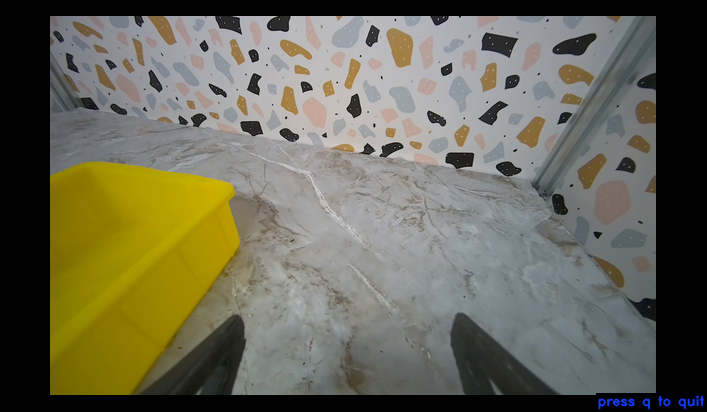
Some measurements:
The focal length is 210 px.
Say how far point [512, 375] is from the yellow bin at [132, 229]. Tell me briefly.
Around 36.4 cm.
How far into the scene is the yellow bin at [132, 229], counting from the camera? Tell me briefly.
About 25.6 cm.
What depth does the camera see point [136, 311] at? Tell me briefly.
It's about 13.9 cm away.
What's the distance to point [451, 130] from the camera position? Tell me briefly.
It's 43.2 cm away.
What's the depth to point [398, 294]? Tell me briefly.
It's about 22.0 cm away.
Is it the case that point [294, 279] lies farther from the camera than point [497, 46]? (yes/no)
no
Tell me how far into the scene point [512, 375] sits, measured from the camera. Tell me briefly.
Close to 6.1 cm.
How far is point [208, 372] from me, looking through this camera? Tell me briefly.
Around 7.1 cm.
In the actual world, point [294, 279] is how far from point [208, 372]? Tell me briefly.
Just about 15.6 cm.
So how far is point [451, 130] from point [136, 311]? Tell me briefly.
About 50.0 cm, straight-line.
